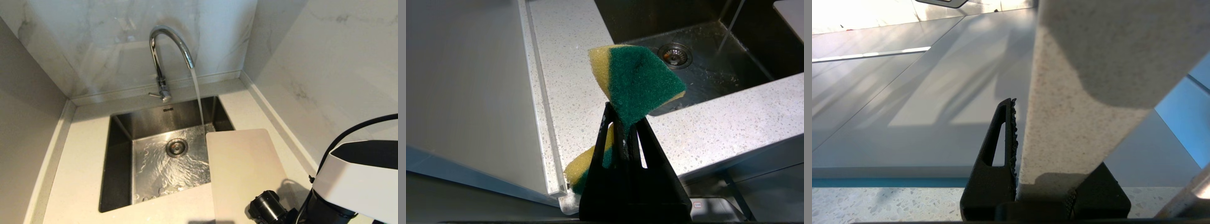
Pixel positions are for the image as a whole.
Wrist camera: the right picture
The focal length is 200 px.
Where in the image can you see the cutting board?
(1076, 93)

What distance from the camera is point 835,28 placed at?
88.8cm

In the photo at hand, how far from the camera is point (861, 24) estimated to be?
856 mm

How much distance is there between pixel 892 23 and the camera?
0.840 m

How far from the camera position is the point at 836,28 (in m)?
0.887
